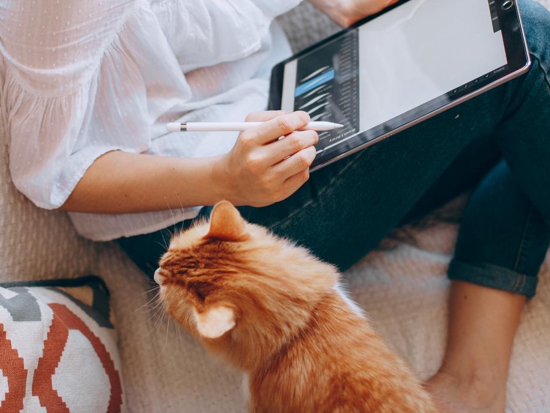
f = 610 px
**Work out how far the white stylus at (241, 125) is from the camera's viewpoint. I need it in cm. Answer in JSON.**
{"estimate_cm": 62.1}

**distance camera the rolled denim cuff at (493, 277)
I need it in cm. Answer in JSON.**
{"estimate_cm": 77.2}

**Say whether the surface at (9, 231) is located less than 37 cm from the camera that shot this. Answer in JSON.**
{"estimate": false}

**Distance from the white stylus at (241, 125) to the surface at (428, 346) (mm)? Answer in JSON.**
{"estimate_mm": 397}

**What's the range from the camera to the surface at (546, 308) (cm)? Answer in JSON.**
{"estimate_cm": 80.9}

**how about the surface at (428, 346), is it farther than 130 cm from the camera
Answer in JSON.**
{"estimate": false}

